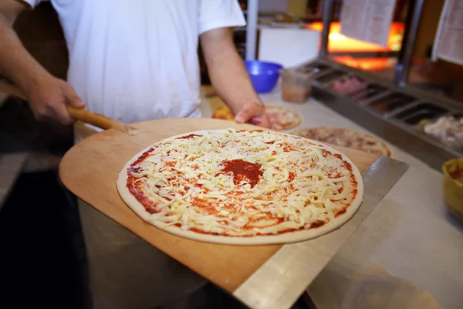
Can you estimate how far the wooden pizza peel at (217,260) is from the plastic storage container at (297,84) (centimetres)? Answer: 87.2cm
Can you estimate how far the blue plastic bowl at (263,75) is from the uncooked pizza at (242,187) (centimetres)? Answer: 77.5cm
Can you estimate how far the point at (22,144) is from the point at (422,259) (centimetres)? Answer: 109.5cm
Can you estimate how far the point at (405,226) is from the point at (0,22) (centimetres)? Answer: 80.4cm
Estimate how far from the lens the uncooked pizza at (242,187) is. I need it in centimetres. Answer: 69.9cm
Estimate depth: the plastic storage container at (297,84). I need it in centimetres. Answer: 134.2cm
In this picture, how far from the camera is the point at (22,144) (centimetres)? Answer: 130.2cm
